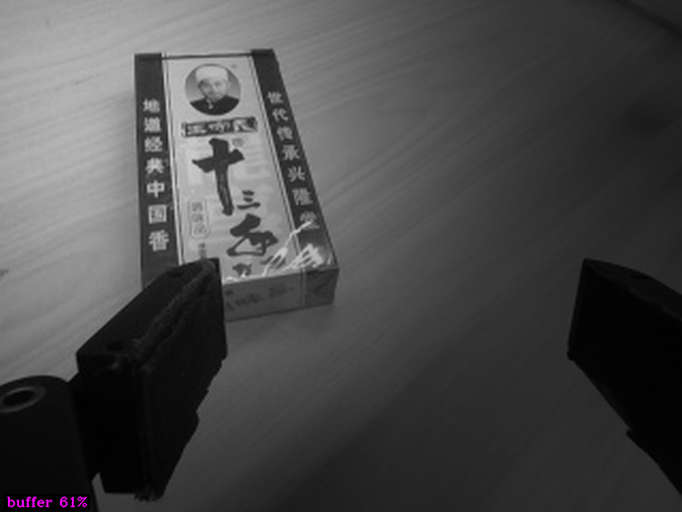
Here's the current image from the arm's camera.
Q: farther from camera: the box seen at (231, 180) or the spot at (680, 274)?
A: the spot at (680, 274)
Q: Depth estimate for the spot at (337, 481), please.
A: approx. 5.4 inches
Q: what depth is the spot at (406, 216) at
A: approx. 7.7 inches
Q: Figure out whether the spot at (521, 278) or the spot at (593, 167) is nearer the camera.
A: the spot at (521, 278)
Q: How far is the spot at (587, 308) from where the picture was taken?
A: approx. 3.4 inches
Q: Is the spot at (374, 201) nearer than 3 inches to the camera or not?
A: no
